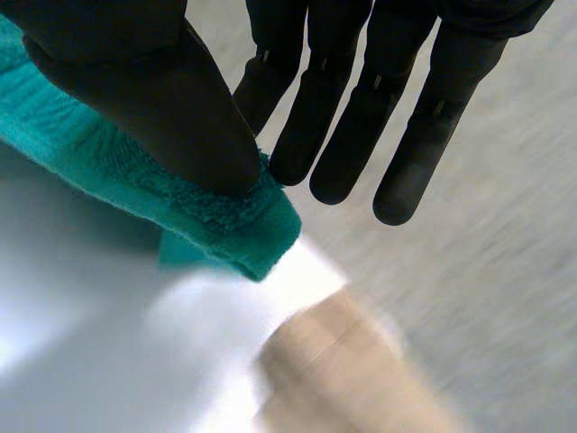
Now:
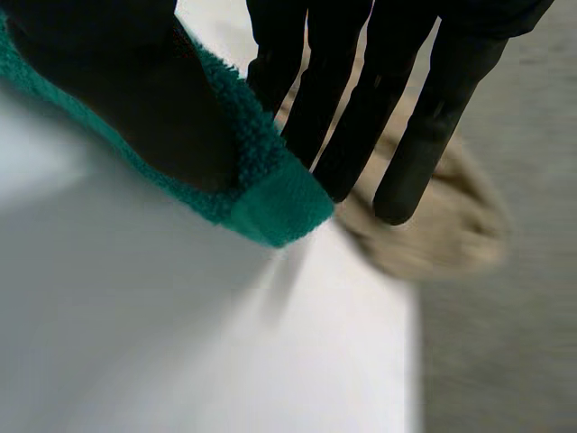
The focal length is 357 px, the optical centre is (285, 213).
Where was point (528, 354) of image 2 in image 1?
out of view
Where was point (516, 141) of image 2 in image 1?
[514, 327]
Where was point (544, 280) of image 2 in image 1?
out of view
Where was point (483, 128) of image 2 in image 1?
[478, 316]
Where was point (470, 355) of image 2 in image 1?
out of view
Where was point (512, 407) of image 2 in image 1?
out of view
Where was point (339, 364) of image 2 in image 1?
out of view
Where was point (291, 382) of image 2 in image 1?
out of view
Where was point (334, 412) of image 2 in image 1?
out of view
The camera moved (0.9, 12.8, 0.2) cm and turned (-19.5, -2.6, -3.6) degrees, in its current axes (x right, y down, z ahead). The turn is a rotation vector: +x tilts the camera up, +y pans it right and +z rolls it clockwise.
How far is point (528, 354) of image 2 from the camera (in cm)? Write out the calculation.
Same point in image 1: out of view, so can't triangulate
Depth ≈ 78.3 cm
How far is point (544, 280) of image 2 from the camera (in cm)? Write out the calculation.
Same point in image 1: out of view, so can't triangulate
Depth ≈ 68.3 cm
